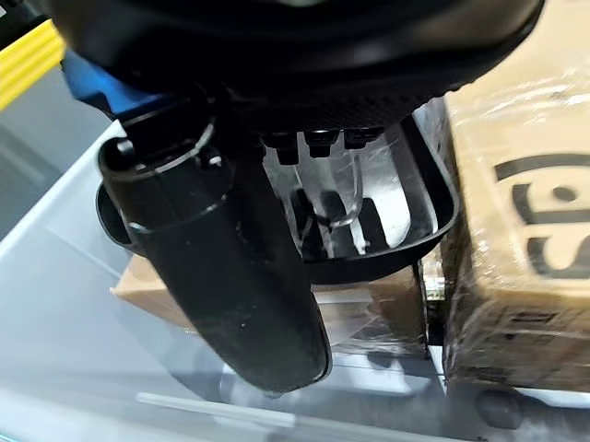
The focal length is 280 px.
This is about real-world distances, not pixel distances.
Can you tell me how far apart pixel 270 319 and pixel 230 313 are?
0.011 meters

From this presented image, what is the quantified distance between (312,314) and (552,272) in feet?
0.385

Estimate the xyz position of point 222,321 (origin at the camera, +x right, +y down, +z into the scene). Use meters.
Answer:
(-0.018, 0.024, 0.072)

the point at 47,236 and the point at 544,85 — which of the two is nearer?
the point at 544,85

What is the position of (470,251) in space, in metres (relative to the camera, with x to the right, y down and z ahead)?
(0.092, 0.011, 0.144)

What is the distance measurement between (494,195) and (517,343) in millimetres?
78

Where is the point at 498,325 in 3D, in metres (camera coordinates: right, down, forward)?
(0.099, 0.046, 0.134)

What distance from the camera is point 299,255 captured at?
0.080 m

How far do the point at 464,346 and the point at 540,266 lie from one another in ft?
0.215

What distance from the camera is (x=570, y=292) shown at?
0.381ft

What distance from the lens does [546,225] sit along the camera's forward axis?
13.6cm

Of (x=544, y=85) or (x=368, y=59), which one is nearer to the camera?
(x=368, y=59)

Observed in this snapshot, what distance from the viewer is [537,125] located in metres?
0.170

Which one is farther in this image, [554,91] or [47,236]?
[47,236]

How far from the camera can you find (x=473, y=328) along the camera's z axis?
5.68 inches

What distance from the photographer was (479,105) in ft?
0.638

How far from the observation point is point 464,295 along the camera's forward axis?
14.3 centimetres

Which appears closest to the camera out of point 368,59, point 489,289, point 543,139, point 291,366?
point 368,59

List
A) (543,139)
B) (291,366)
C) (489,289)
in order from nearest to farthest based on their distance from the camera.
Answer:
(291,366)
(489,289)
(543,139)

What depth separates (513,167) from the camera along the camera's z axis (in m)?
0.161

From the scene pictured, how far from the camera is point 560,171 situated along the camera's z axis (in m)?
0.149

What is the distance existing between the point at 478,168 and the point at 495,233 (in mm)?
47
